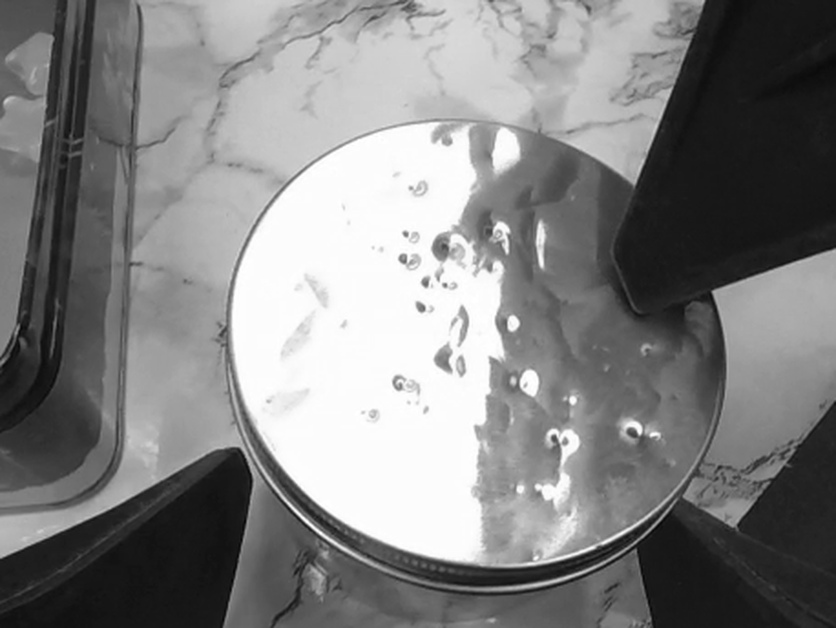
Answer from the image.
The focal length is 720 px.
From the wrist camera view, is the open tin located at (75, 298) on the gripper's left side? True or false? true
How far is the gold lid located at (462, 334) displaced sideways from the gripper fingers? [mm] 6 to the right
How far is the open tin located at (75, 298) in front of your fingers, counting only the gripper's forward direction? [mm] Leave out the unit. 25
